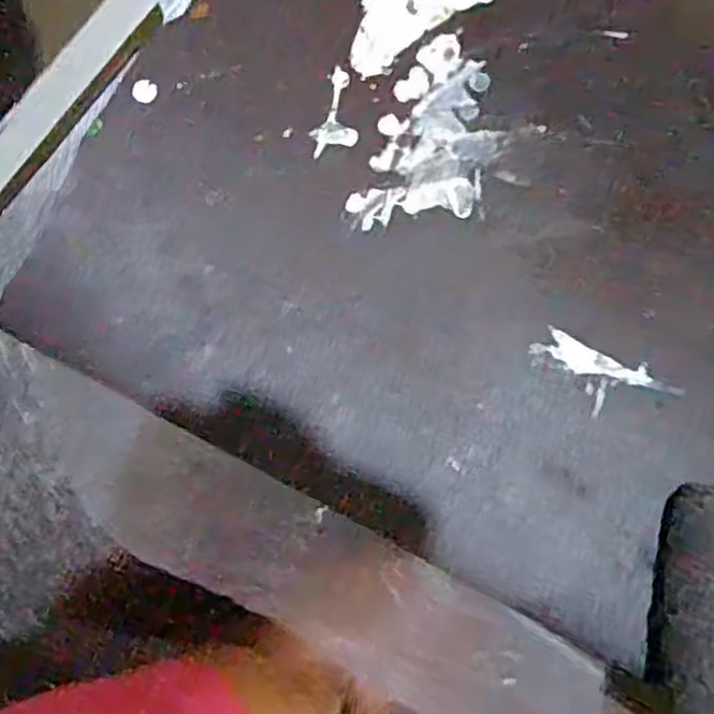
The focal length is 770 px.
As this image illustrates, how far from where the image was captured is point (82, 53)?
0.40 metres

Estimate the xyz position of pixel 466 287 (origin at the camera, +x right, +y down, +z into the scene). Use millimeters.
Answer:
(43, -30, 324)

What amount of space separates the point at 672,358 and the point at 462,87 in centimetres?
13.7

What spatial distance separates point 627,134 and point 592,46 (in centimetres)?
4.2

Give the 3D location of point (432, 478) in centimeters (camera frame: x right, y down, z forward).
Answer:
(2.7, 4.5, 31.5)

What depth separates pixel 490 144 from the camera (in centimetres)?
32.9

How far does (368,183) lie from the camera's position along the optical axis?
0.32 meters

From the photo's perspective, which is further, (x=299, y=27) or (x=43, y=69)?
(x=43, y=69)

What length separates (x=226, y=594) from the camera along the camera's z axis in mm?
340

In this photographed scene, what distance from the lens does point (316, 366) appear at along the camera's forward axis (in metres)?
0.32

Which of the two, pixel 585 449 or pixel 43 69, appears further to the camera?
pixel 43 69

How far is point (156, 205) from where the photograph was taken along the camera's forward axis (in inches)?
12.16

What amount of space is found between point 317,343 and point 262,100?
10.6 cm

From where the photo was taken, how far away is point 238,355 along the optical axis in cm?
31.6

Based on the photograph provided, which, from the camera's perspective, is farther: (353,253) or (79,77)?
(79,77)

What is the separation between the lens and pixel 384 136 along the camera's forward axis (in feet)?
1.07

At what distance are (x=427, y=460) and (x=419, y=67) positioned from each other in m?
0.17

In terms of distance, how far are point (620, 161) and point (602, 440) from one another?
0.379ft

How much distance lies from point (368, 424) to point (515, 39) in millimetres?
178

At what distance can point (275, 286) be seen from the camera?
1.047ft

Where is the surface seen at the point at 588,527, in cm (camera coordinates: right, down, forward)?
(8.4, 6.1, 31.6)
